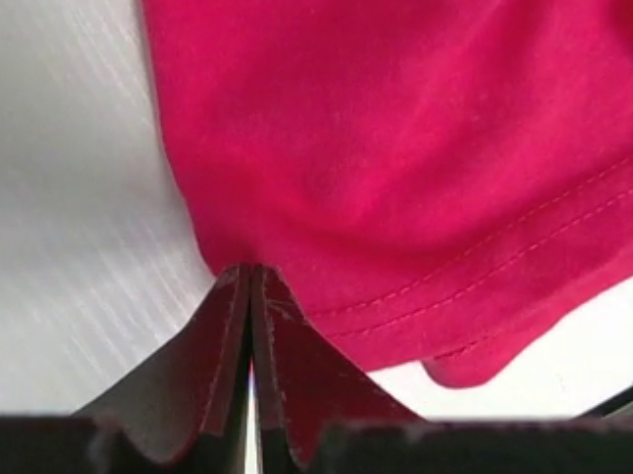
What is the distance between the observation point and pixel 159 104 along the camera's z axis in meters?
0.143

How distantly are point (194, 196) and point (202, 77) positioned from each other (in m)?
0.025

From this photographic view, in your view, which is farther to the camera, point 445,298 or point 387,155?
point 445,298

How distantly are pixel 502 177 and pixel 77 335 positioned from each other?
98mm

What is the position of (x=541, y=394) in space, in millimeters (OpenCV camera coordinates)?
(65, 47, 234)

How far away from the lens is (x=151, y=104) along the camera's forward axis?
14.3 cm

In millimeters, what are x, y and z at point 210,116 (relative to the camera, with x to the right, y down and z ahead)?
(-20, -22, 142)

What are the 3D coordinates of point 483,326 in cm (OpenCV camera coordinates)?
(3.7, 2.1, 18.1)

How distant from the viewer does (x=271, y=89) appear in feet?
0.465

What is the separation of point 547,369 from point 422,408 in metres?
0.040

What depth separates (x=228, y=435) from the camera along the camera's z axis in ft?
0.238

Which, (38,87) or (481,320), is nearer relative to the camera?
(38,87)

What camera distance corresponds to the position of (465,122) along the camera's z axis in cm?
15.9

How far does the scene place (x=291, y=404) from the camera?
0.270ft

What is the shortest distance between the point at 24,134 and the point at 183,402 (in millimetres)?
77

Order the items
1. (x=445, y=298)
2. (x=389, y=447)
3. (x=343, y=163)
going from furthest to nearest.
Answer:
(x=445, y=298) → (x=343, y=163) → (x=389, y=447)

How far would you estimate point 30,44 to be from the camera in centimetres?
12.9

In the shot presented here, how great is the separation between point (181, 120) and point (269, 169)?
1.9 cm

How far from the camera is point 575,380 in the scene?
236mm

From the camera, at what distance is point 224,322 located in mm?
111

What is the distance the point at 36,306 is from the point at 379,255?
0.074 metres

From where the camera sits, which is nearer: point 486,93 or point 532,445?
point 532,445

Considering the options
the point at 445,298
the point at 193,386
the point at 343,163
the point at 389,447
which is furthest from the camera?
the point at 445,298
